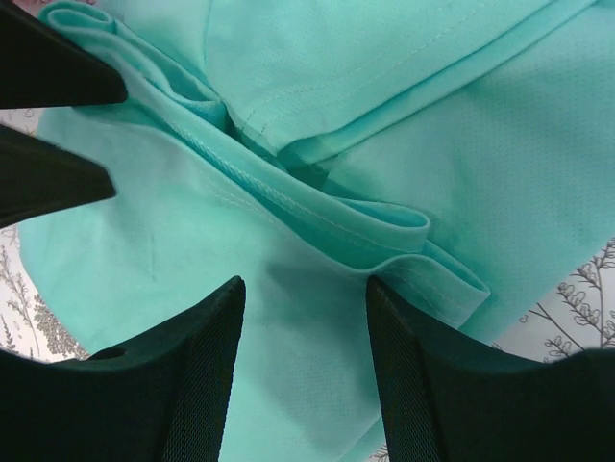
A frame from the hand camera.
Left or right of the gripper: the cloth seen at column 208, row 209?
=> From what I can see, left.
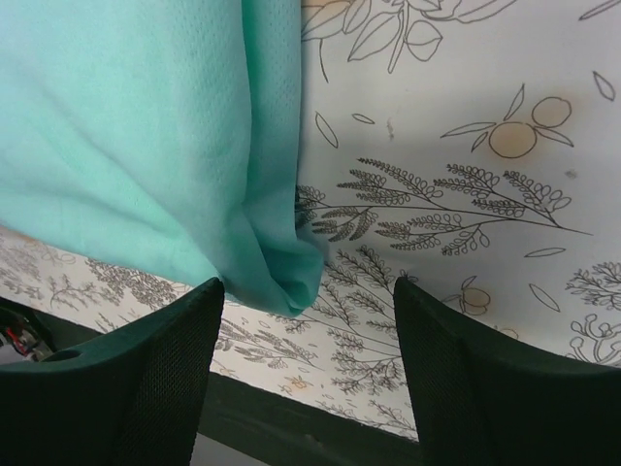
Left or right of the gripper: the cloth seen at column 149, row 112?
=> From what I can see, left.
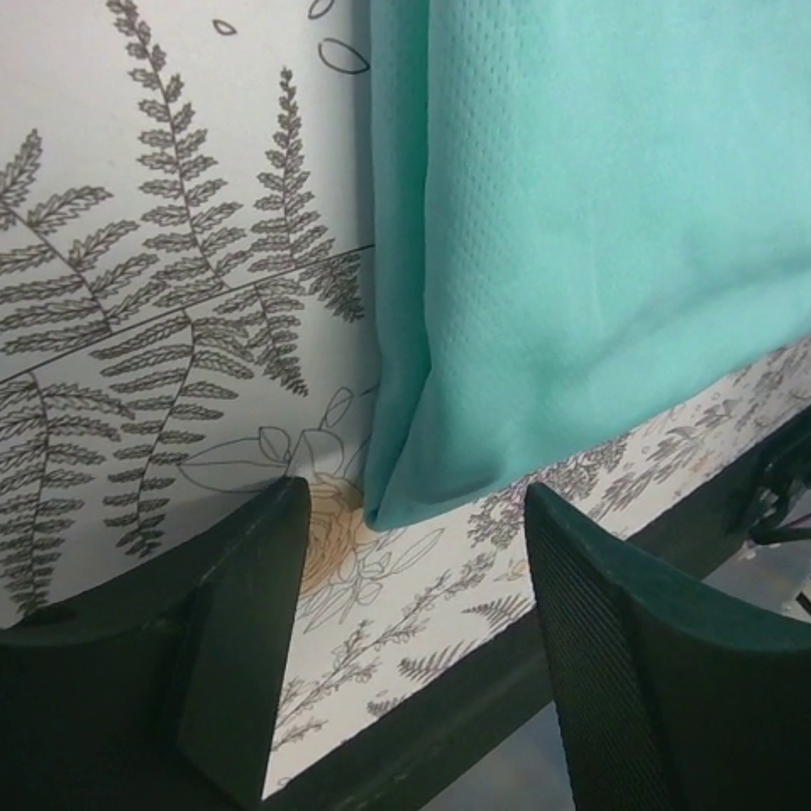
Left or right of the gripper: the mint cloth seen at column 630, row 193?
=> From what I can see, right.
